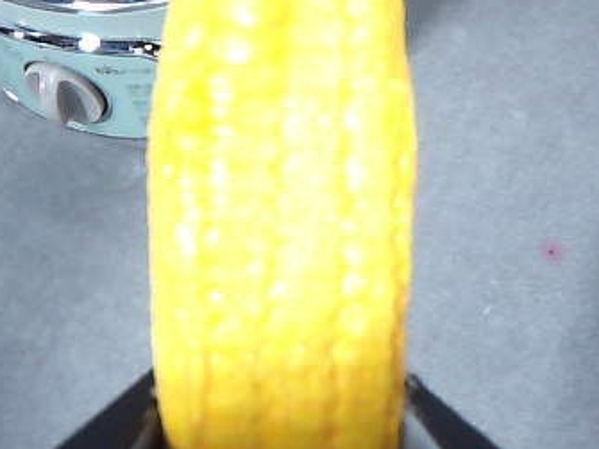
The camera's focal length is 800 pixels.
Prompt: How far does the camera sit from point (383, 446)? Tell me briefly.
Response: The camera sees point (383, 446) at a depth of 10.5cm.

Prompt: What's the depth of the corn at (279, 254) in this frame? Tell me briefly.
Response: The estimated depth of the corn at (279, 254) from the camera is 9.8cm.

Prompt: Estimate depth: point (319, 226). Tell me briefly.
Response: Point (319, 226) appears at a camera distance of 9.8cm.

Prompt: Is point (388, 424) more in the foreground than point (598, 70)? Write 1 for yes and 0 for no.
Response: 1

Prompt: From the camera, how far is point (371, 181)? Tell me briefly.
Response: Point (371, 181) sits 9.9cm from the camera.

Prompt: How far does the camera sit from point (185, 165)? Tell me briefly.
Response: Point (185, 165) lies at roughly 9.7cm from the camera.

